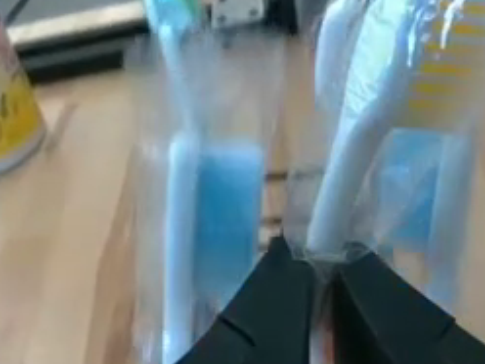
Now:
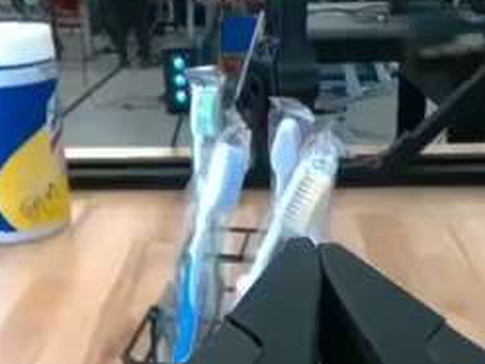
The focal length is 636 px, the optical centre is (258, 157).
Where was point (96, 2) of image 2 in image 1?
out of view
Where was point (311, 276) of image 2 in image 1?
on the gripper
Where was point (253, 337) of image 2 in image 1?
on the gripper
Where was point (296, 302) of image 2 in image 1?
on the gripper
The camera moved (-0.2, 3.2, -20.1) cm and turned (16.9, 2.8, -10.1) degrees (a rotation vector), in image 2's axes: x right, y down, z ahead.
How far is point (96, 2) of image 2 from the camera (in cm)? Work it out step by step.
Same point in image 1: out of view, so can't triangulate
Depth by eye ≈ 499.1 cm
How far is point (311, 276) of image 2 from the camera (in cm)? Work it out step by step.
Same point in image 1: it moves with the camera, so can't triangulate
Depth by eye ≈ 9.1 cm
